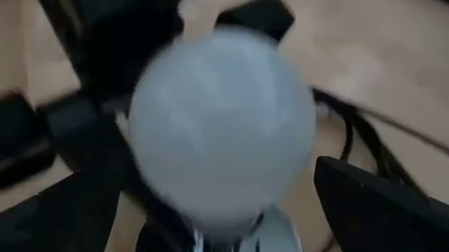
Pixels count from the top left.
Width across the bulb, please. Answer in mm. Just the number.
56
